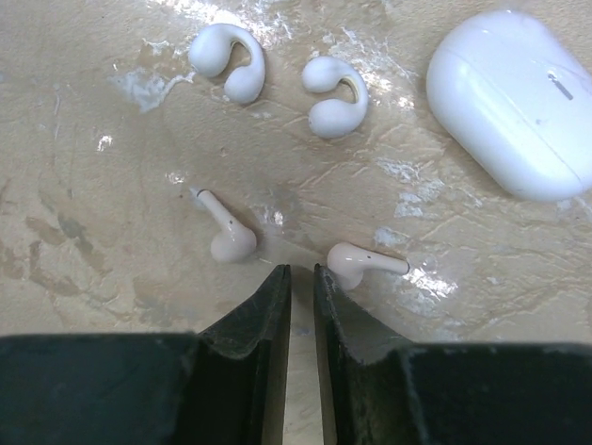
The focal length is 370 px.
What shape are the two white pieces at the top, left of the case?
C-shaped with rounded ends.

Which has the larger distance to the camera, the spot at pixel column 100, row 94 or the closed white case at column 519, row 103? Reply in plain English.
For the spot at pixel column 100, row 94 versus the closed white case at column 519, row 103, the deeper object is the spot at pixel column 100, row 94.

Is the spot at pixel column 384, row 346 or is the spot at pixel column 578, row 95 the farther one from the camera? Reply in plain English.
Given the spot at pixel column 384, row 346 and the spot at pixel column 578, row 95, the farther one from the lens is the spot at pixel column 578, row 95.

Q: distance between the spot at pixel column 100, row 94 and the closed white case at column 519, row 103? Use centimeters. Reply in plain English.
Measured in 3D, the distance from the spot at pixel column 100, row 94 to the closed white case at column 519, row 103 is 15cm.

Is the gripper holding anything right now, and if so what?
Nothing held.

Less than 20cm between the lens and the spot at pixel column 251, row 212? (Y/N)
Y

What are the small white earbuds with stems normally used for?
They are worn in the ears to listen to audio.

